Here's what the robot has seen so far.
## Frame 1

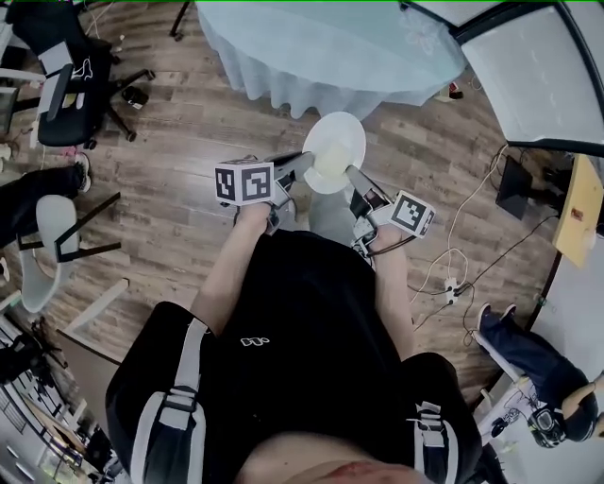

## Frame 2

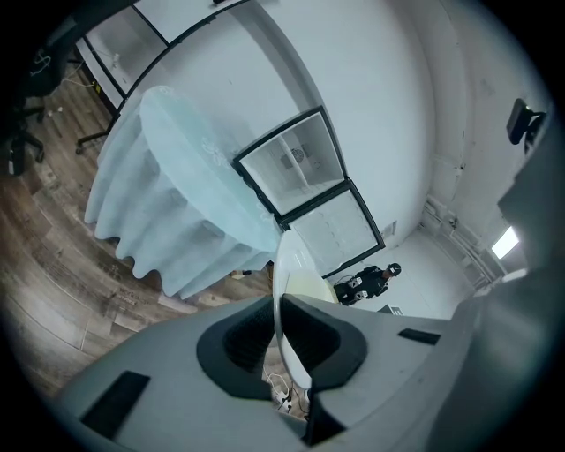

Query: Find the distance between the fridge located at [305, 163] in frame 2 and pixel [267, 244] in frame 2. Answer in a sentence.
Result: The estimated distance from pixel [267, 244] in frame 2 to the fridge located at [305, 163] in frame 2 is 59.3 cm.
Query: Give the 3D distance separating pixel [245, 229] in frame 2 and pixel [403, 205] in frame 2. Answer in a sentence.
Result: Taking depth into account, pixel [245, 229] in frame 2 and pixel [403, 205] in frame 2 are 226.3 cm apart.
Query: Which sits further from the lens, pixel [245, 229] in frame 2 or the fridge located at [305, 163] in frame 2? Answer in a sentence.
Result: Given the fridge located at [305, 163] in frame 2 and pixel [245, 229] in frame 2, the farther one from the lens is the fridge located at [305, 163] in frame 2.
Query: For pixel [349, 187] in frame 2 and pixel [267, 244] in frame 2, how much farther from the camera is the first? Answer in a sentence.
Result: From the viewpoint, pixel [349, 187] in frame 2 is farther than pixel [267, 244] in frame 2 by approximately 15.6 cm.
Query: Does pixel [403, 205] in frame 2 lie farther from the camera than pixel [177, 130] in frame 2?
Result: yes
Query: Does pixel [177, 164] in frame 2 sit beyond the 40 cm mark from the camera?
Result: no
